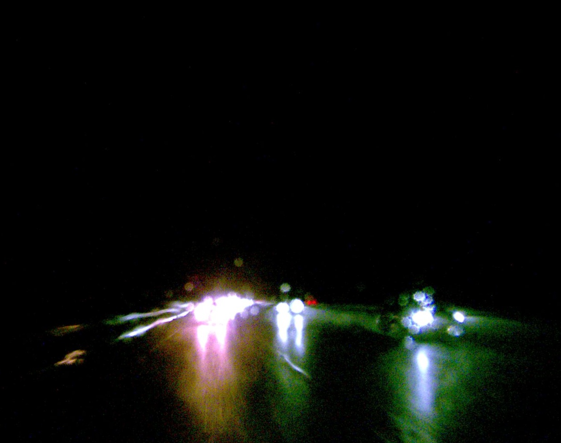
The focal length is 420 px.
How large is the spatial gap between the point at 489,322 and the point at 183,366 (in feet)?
61.2

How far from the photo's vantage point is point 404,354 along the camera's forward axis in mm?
11976

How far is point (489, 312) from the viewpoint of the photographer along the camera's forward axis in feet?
77.1

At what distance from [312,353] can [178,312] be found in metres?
40.8

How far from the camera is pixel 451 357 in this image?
36.8 ft

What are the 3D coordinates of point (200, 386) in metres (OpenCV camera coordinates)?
(-1.52, 3.18, 7.62)

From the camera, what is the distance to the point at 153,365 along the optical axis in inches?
403

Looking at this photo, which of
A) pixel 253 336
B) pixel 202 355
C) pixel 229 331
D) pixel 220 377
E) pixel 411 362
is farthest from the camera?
pixel 229 331

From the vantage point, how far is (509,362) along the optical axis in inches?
411

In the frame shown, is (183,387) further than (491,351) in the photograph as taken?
No

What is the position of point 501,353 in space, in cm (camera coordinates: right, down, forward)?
(608, 365, 1210)

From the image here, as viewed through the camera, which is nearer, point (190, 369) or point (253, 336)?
point (190, 369)

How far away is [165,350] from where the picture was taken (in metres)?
13.3

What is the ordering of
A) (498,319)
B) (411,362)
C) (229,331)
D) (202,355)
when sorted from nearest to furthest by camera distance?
(411,362) → (202,355) → (229,331) → (498,319)

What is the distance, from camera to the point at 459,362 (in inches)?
409

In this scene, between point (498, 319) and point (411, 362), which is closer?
point (411, 362)

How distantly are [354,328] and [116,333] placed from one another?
39.4 ft

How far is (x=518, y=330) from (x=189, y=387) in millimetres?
15967

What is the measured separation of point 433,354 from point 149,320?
81.7 feet

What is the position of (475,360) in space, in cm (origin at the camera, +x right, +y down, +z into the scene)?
(483, 344, 1076)

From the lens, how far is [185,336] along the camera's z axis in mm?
18453

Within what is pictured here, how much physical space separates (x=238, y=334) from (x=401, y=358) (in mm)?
10109

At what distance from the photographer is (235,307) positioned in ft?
230
